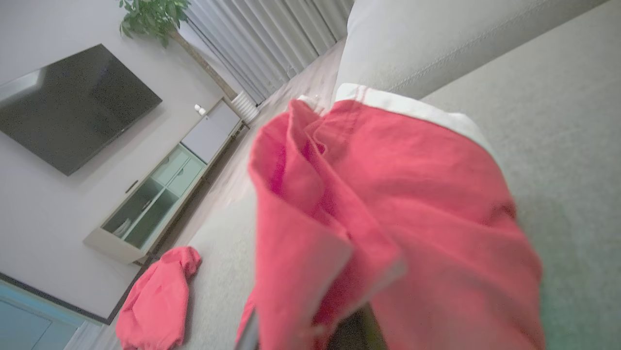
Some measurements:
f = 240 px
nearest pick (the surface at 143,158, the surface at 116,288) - the surface at 116,288
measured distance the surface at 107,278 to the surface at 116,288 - 10 cm
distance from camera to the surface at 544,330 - 10 cm
